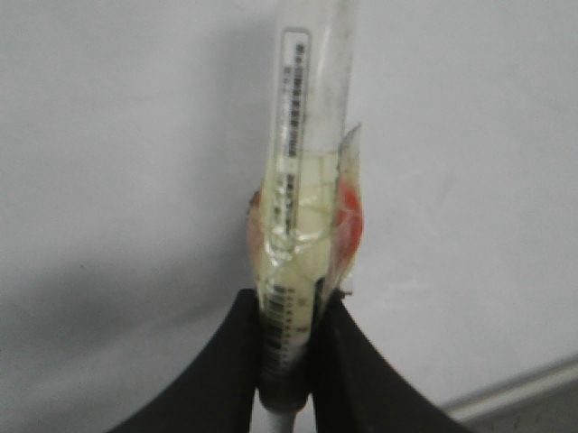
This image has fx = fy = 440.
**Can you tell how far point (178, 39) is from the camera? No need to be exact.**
5 in

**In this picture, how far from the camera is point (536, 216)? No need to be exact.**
7 in

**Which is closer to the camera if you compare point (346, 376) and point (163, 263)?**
point (346, 376)

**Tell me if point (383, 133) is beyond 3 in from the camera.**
yes

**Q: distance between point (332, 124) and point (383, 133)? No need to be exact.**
3 in

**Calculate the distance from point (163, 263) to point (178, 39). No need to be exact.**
3 in

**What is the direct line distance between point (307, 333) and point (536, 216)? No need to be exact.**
5 in

